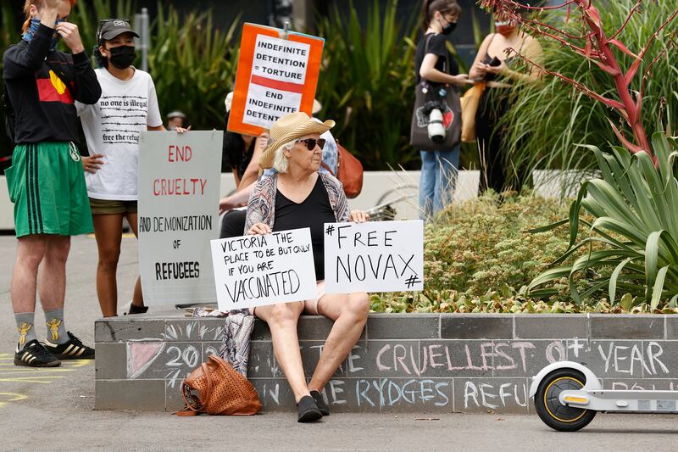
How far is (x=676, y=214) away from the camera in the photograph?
1310 cm

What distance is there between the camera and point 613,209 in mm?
13281

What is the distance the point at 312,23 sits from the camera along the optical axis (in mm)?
45156

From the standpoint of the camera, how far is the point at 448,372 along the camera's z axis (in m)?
12.0

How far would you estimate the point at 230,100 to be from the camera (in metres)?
16.8

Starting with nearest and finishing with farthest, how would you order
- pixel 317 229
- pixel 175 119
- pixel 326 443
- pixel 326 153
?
pixel 326 443 → pixel 317 229 → pixel 326 153 → pixel 175 119

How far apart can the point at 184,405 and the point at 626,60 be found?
679cm

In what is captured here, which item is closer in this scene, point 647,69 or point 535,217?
point 647,69

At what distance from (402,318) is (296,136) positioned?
1237 mm

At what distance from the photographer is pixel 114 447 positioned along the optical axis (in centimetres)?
1055

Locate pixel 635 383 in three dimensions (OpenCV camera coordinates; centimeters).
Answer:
(136, 73, 1171)

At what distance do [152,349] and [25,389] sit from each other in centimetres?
95

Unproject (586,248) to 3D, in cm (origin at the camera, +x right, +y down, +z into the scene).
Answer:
(145, 13, 1487)

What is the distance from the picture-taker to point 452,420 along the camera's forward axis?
11633 millimetres

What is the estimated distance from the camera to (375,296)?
44.8ft

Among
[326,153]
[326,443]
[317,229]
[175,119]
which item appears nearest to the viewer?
[326,443]

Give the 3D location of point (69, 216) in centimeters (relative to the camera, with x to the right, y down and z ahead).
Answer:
(-148, -5, 1402)

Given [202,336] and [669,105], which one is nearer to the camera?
[202,336]

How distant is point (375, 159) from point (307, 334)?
1842 centimetres

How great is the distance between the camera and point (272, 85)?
52.2 feet

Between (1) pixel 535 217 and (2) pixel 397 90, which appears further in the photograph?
(2) pixel 397 90

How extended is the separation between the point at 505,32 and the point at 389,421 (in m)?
8.94

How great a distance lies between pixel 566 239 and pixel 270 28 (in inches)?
92.8
